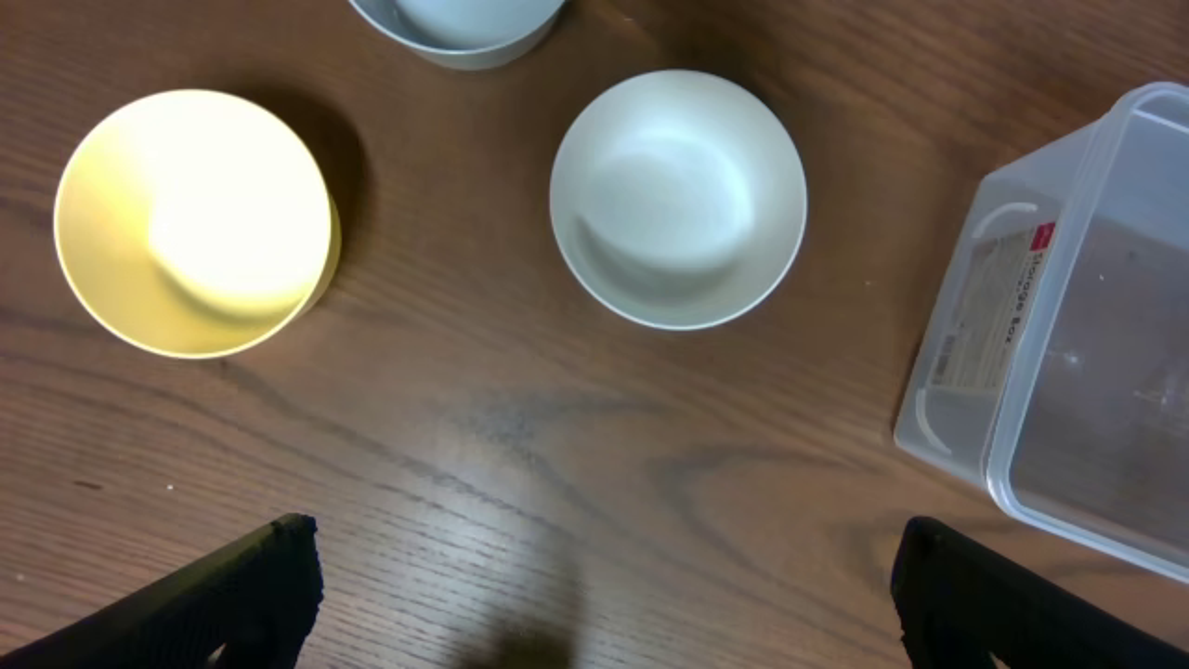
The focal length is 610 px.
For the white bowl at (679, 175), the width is 121 mm.
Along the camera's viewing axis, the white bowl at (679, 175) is 321 mm out.
